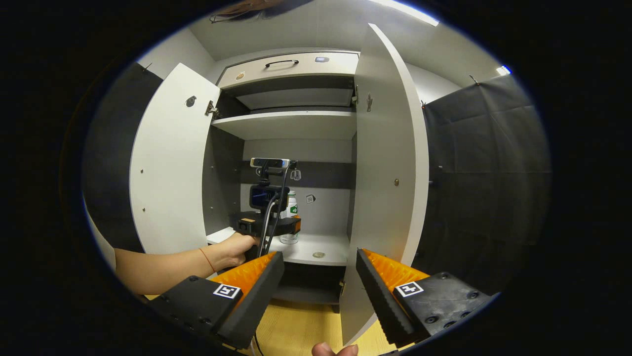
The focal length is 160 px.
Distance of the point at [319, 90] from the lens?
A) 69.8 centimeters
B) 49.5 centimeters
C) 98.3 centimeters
B)

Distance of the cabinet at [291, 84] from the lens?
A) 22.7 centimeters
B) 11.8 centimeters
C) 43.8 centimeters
C)

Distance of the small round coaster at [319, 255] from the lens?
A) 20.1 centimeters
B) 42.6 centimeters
B)

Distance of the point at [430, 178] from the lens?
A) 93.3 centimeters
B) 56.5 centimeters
A)

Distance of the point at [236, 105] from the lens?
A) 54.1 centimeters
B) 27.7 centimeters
A)

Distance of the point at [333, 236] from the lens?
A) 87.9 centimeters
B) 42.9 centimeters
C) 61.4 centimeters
C)

